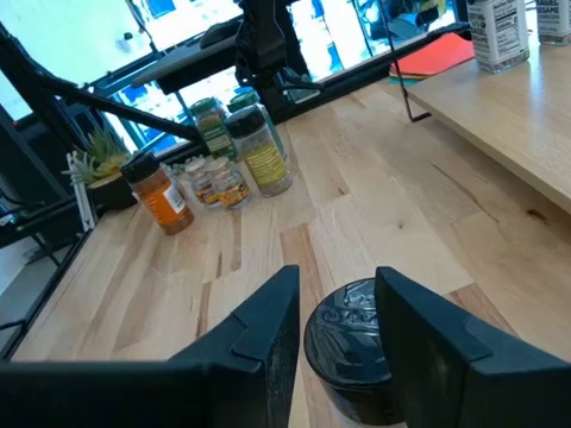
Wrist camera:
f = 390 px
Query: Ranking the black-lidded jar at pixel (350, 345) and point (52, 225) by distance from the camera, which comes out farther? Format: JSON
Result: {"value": "point (52, 225)"}
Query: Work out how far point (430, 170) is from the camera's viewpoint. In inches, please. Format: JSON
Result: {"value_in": 15.3}
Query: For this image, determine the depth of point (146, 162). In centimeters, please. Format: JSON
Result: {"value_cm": 46.9}
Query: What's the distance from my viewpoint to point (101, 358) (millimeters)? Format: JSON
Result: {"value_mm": 356}
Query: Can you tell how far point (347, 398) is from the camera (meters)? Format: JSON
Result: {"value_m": 0.112}
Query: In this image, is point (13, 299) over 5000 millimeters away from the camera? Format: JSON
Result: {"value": false}
